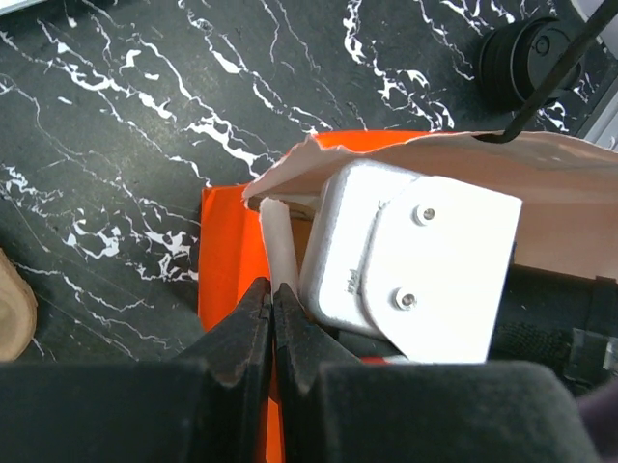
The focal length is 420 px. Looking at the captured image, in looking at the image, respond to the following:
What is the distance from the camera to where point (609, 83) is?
1.808ft

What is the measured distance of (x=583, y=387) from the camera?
0.446 ft

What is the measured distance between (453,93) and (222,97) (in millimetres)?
247

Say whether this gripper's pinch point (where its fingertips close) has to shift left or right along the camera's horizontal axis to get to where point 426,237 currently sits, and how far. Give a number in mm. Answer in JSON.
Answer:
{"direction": "right", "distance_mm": 40}

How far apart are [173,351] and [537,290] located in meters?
0.296

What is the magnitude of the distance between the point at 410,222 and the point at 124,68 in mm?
310

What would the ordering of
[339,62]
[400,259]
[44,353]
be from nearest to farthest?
1. [400,259]
2. [44,353]
3. [339,62]

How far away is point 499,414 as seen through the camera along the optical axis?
3.2 cm

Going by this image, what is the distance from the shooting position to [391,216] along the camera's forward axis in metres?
0.097

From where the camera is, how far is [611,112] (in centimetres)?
55.1

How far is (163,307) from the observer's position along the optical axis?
34.9 centimetres

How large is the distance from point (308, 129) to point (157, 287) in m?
0.196

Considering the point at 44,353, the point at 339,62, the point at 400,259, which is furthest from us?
the point at 339,62

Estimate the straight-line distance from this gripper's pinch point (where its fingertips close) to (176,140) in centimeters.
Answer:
23.8

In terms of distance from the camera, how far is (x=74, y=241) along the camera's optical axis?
0.318 meters

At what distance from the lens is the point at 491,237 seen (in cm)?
9.9

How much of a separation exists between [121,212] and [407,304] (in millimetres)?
293

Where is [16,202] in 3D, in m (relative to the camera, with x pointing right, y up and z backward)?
(-0.222, 0.023, -0.300)

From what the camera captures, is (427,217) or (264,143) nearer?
(427,217)

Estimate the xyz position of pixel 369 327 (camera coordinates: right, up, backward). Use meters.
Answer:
(0.014, -0.022, -0.098)

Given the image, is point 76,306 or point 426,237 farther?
point 76,306

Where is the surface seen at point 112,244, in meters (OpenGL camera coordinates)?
(-0.160, -0.011, -0.329)

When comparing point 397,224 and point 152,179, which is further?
point 152,179

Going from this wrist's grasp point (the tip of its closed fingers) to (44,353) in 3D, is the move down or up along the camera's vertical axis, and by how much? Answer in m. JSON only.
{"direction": "down", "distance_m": 0.078}

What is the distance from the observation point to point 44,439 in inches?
1.10

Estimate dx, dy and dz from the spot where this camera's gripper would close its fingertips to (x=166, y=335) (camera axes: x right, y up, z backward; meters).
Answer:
(-0.110, -0.071, -0.203)

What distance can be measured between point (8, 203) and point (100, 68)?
0.125 metres
